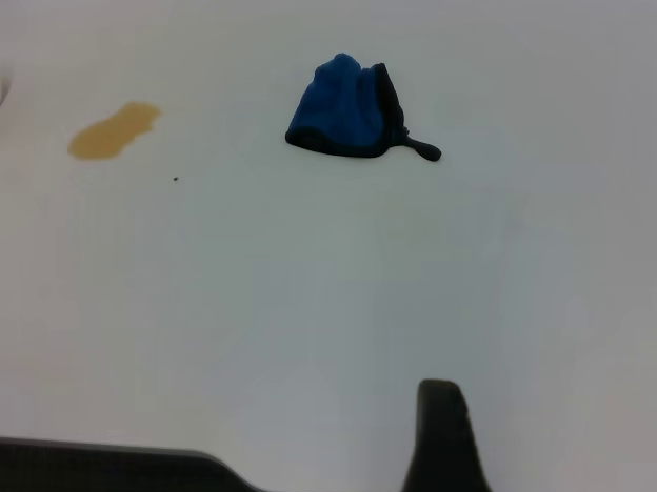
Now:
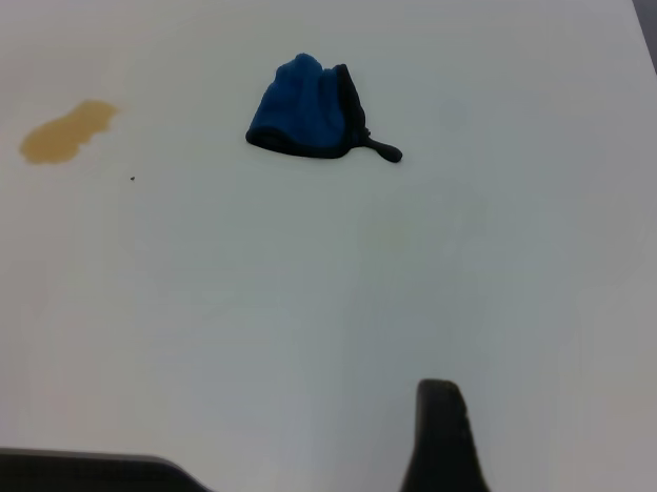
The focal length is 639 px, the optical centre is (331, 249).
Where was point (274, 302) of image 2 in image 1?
[313, 300]
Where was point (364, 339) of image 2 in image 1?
[403, 337]
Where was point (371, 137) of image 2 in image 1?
[409, 135]
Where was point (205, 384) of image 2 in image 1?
[246, 379]
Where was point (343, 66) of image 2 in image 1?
[382, 65]
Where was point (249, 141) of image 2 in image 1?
[288, 141]
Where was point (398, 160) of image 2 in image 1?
[437, 158]
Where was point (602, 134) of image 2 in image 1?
[646, 131]
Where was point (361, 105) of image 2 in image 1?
[400, 104]
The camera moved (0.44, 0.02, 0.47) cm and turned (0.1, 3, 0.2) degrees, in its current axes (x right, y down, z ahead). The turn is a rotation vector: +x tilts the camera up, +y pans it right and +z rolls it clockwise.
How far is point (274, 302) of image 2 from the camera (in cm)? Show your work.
Match in image 1: (313, 300)
Lens distortion: small
Corrected for the turn = (313, 300) rotated by (-0.1, -3, -0.2) degrees = (280, 301)
Shift in x = 280 - 274 = 6 px, too small to triangulate
Depth: about 52.6 cm
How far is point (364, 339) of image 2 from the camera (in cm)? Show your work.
Match in image 1: (403, 337)
Lens distortion: small
Corrected for the turn = (403, 337) rotated by (-0.1, -3, -0.2) degrees = (370, 338)
Shift in x = 370 - 364 = 6 px, too small to triangulate
Depth: about 51.1 cm
